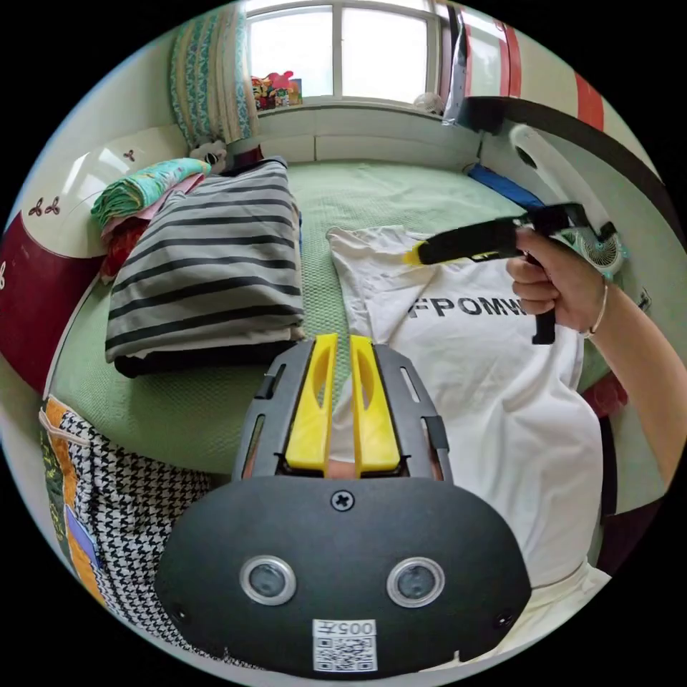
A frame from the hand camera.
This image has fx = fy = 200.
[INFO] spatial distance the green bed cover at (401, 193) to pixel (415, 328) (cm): 63.1
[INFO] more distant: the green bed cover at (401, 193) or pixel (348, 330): green bed cover at (401, 193)
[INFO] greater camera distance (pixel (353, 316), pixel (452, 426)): pixel (353, 316)
